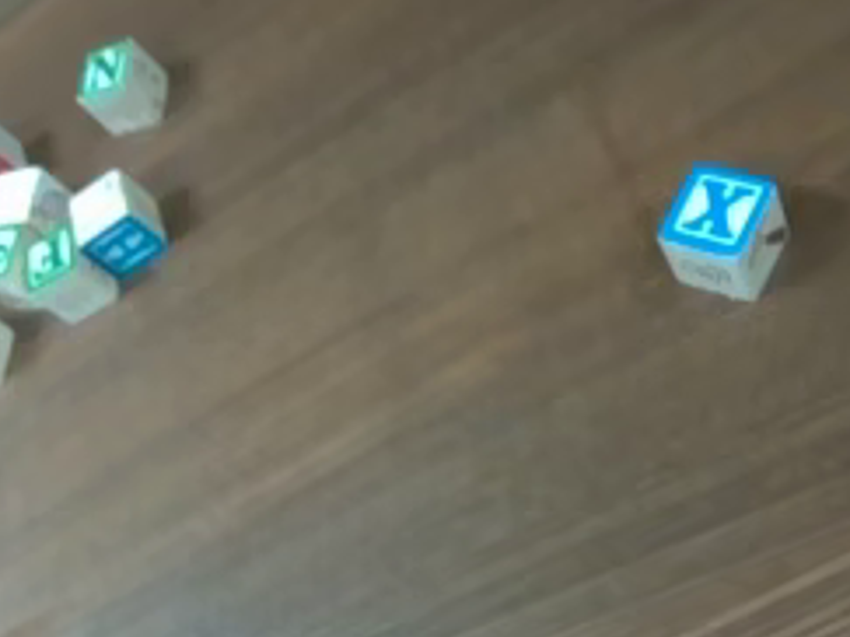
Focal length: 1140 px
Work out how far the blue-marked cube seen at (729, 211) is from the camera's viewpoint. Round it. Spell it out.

Thirty-seven centimetres

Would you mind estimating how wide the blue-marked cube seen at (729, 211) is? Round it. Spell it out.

Four centimetres

